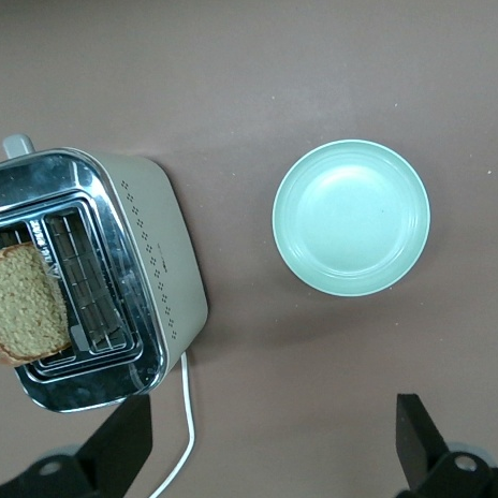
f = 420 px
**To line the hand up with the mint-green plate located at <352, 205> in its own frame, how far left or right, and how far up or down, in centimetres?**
The gripper should go 7.6 cm right and 8.0 cm up.

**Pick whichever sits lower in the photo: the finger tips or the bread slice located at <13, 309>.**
In the photo, the finger tips appear lower than the bread slice located at <13, 309>.

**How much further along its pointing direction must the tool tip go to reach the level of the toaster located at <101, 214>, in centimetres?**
The toaster located at <101, 214>: 21.6 cm.

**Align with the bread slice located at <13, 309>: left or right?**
Left for the bread slice located at <13, 309>.

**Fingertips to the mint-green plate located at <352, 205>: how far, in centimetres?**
My estimate: 40.2 cm.

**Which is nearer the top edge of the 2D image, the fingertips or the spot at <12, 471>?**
The fingertips are nearer the top of the 2D image than the spot at <12, 471>.

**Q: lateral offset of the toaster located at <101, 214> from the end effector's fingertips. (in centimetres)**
I'd say 17.1 cm left.

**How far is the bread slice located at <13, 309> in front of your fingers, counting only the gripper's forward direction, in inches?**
7.9 in.

